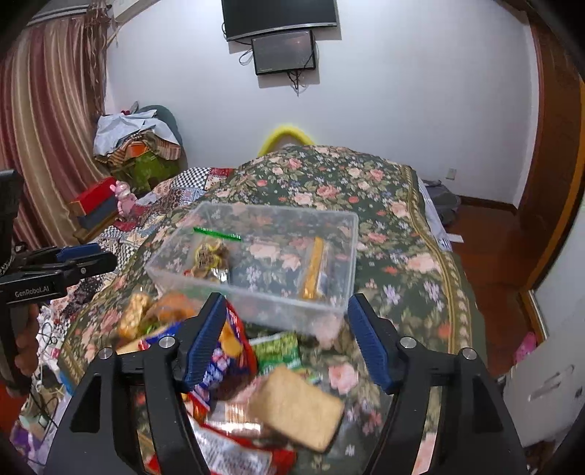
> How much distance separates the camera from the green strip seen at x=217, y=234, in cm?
about 33.3 cm
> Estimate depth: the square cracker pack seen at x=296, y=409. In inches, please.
about 5.7 in
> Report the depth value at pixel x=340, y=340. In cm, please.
about 24.7 cm
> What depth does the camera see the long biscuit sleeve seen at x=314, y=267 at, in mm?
about 285 mm
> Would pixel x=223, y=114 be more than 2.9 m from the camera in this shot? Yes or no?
no
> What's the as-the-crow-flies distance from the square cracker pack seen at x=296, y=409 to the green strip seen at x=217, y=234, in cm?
about 26.4 cm
